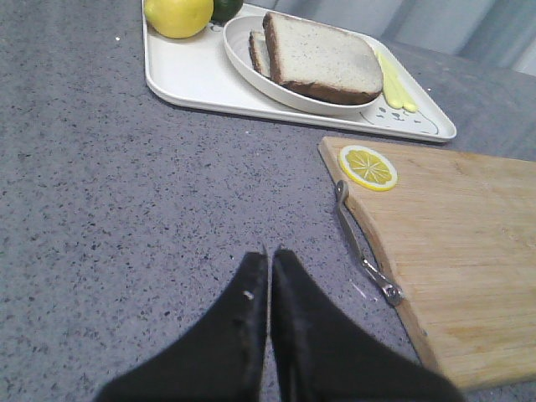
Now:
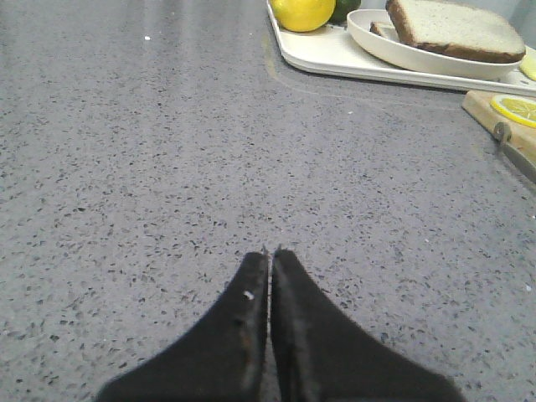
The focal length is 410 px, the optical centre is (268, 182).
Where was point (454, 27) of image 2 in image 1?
[322, 59]
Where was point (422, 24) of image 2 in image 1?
[292, 56]
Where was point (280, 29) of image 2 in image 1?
[153, 36]
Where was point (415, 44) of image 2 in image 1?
[282, 83]
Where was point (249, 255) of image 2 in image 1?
on the gripper
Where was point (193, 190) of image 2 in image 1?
[14, 306]
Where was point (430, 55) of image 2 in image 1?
[294, 96]
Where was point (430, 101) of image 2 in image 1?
[291, 143]
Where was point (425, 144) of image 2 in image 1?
[272, 207]
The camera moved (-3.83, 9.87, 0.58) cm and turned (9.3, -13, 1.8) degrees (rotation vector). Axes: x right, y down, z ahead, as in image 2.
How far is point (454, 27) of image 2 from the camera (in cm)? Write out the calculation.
In image 1: (322, 59)
Lens distortion: small
Without the rotation = (322, 59) rotated by (-9.3, 13, -1.8) degrees = (415, 121)
Parallax in y = 121 − 27 = 94 px
Pixels from centre = 121 − 182 = -61 px
Depth = (focal length × move down − pixels from centre × move ahead) / parallax = (410 × 9.87 − (-61) × 0.58) / 94 = (4046.7 − (-35.38)) / 94 = 4082.08 / 94 = 43.4 cm
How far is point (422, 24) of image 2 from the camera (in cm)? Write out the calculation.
In image 1: (292, 56)
Lens distortion: small
Without the rotation = (292, 56) rotated by (-9.3, 13, -1.8) degrees = (383, 121)
Parallax in y = 121 − 24 = 97 px
Pixels from centre = 121 − 182 = -61 px
Depth = (focal length × move down − pixels from centre × move ahead) / parallax = (410 × 9.87 − (-61) × 0.58) / 97 = (4046.7 − (-35.38)) / 97 = 4082.08 / 97 = 42.1 cm
